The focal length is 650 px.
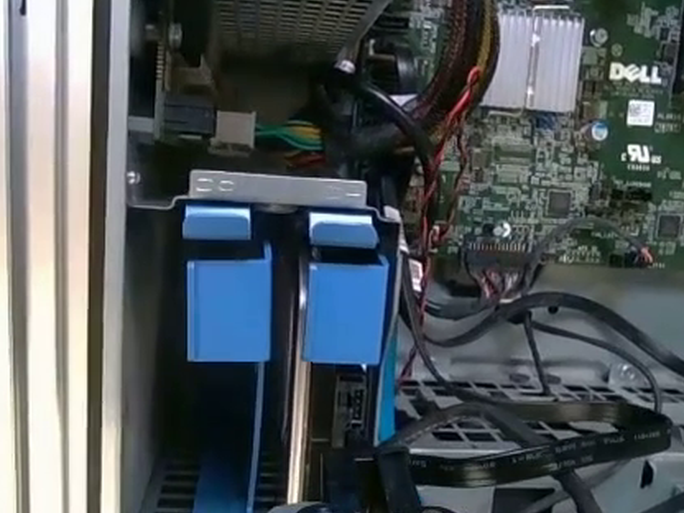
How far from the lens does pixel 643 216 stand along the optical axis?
325mm

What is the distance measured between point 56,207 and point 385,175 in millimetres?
156

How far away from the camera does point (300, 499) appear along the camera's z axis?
176 millimetres

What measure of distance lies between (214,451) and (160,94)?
6.09 inches

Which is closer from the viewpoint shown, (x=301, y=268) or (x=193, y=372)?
(x=301, y=268)

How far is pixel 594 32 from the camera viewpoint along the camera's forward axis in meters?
0.308

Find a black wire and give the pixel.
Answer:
(525, 452)

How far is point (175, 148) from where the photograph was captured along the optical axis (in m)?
0.185

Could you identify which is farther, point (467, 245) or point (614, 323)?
point (614, 323)

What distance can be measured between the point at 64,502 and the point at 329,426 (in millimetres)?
206

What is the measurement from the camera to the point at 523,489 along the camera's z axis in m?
0.244

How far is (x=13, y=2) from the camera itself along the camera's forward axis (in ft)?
0.942

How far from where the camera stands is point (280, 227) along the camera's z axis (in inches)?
6.81

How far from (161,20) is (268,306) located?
0.079 metres

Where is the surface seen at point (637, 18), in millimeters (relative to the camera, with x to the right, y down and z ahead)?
(137, -110, 311)

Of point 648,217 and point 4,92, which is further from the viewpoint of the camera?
point 648,217

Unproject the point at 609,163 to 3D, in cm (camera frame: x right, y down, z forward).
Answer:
(12.8, -4.4, 31.8)

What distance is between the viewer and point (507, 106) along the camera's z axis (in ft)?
0.994
